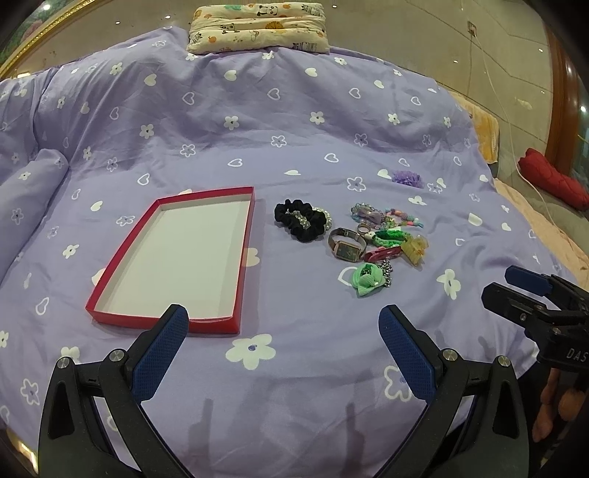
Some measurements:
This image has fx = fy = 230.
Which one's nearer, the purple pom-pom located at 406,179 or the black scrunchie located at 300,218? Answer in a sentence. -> Depth-wise, of the purple pom-pom located at 406,179 and the black scrunchie located at 300,218, the nearer is the black scrunchie.
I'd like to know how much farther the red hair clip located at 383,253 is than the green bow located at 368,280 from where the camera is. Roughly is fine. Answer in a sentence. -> Seen from the camera, the red hair clip located at 383,253 lies further off than the green bow located at 368,280 by about 5 centimeters.
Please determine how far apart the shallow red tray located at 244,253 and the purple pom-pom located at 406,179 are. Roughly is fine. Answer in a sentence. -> Between the shallow red tray located at 244,253 and the purple pom-pom located at 406,179, the distance is 41 centimeters.
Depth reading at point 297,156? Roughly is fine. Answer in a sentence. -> Along the camera's viewing axis, point 297,156 is 55 centimeters out.
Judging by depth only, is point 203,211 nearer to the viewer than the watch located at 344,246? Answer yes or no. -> No.
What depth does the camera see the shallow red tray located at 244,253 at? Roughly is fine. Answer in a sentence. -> In this image, the depth of the shallow red tray located at 244,253 is roughly 28 centimeters.
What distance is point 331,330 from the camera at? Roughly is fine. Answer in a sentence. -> Point 331,330 sits 21 centimeters from the camera.
